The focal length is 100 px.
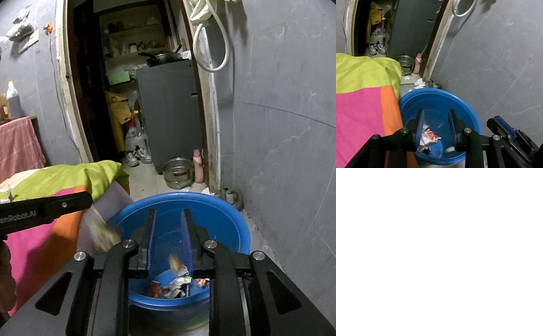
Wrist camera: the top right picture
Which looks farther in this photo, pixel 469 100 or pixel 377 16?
pixel 377 16

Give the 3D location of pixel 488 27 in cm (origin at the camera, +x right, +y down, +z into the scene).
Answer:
(32.4, -37.2, 50.3)

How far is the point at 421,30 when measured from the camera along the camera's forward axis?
0.966 metres

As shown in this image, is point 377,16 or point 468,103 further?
point 377,16

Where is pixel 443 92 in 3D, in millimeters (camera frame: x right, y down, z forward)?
(17, 34, 372)

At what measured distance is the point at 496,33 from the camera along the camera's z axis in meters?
0.469

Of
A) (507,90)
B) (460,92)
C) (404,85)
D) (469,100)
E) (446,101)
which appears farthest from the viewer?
(404,85)

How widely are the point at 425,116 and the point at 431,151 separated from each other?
18.3cm

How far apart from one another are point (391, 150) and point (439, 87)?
0.924 meters

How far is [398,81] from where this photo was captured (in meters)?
0.214

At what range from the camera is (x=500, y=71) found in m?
0.486

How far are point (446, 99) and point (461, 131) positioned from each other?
0.303 meters

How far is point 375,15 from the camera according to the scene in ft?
3.036

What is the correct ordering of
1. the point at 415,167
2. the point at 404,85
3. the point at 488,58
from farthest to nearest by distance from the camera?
the point at 404,85, the point at 488,58, the point at 415,167

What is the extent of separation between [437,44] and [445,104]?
584 millimetres

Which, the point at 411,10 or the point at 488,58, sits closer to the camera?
the point at 488,58

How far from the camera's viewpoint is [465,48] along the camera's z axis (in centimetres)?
69.8

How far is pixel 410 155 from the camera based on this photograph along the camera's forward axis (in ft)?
0.362

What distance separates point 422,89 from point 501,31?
0.553 m

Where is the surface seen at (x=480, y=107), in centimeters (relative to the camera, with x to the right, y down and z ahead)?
(28.5, 16.1, 62.2)

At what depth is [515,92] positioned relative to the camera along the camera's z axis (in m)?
0.410

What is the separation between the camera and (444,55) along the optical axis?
2.903 ft

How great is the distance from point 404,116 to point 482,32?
0.666 metres
